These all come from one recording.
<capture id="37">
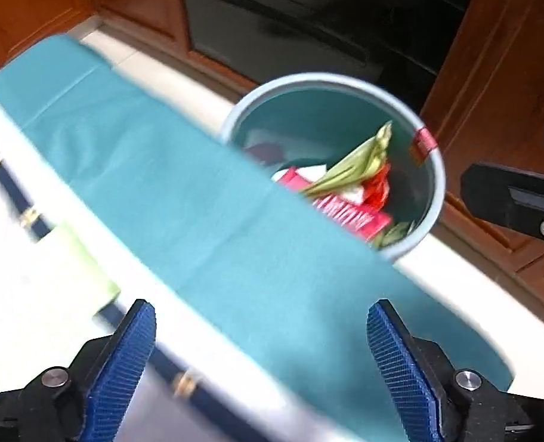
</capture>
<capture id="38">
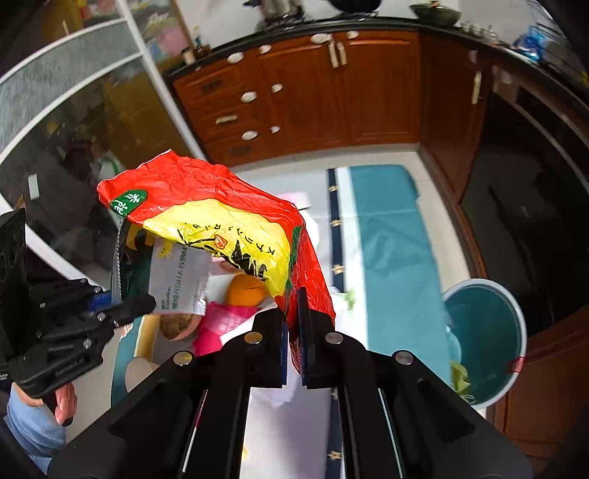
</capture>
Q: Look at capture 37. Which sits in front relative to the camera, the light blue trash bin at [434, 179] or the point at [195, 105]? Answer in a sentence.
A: The light blue trash bin at [434, 179] is nearer.
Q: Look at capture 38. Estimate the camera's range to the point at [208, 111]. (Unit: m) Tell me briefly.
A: 1.004 metres or so.
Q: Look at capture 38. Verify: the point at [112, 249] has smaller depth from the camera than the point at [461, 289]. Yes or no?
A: No.
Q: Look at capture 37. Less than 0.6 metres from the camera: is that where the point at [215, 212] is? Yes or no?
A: Yes.
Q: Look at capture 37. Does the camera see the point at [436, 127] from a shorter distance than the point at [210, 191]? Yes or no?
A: No.
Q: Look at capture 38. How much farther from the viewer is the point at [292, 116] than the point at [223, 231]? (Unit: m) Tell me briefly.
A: by 0.944 metres
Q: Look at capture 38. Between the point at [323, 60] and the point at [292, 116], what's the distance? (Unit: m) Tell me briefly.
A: approx 0.345 metres
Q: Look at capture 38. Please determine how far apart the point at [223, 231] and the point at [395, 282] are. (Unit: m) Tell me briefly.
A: About 0.277 metres, straight-line.
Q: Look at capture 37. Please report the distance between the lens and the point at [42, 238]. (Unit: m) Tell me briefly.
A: 0.242 metres, roughly.
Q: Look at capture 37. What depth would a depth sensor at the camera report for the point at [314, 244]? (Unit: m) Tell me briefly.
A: 0.251 metres.
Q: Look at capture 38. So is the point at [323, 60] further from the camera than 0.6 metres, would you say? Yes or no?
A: Yes.
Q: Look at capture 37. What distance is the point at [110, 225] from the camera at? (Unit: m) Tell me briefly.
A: Roughly 0.251 metres from the viewpoint.
